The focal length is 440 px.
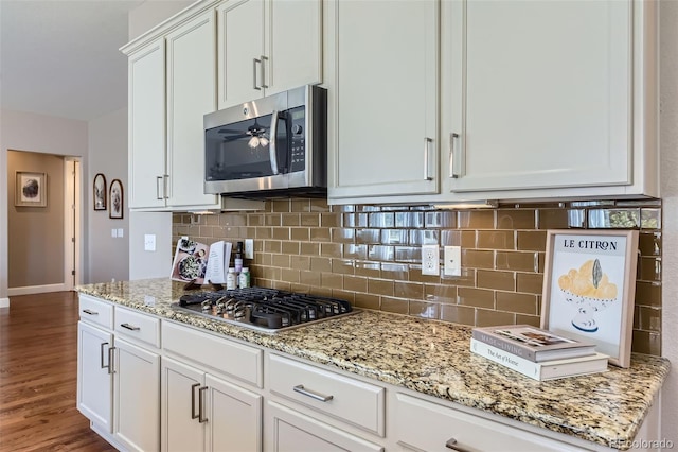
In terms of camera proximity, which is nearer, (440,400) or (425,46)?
(440,400)

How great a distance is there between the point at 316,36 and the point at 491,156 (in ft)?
2.91

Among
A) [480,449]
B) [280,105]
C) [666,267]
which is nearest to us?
[480,449]

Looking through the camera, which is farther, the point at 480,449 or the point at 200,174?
the point at 200,174

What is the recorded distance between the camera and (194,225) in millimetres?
2881

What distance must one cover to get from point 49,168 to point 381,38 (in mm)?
7985

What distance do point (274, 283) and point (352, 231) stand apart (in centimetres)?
60

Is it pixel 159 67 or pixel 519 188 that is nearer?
pixel 519 188

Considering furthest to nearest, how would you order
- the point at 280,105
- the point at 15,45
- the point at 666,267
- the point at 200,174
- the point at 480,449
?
the point at 15,45 > the point at 200,174 > the point at 280,105 > the point at 666,267 > the point at 480,449

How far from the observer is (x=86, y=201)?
7.05 metres

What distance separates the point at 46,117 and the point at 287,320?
6.65 meters

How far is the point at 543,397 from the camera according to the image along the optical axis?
0.98m

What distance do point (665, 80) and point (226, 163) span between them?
167 cm

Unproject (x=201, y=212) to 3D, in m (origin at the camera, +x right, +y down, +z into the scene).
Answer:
(-0.80, -0.08, 2.58)

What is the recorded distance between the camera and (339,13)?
66.2 inches

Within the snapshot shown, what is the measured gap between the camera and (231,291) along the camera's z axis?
2268 mm

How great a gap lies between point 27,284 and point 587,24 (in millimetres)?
8734

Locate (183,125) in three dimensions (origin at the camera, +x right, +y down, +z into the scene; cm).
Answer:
(-83, -54, 238)

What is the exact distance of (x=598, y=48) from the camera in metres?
1.11

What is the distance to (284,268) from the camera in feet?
7.58

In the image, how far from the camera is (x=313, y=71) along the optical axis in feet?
5.77

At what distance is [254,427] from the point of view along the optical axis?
1.54 meters

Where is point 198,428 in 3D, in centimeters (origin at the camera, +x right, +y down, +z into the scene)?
(-57, 81, 178)
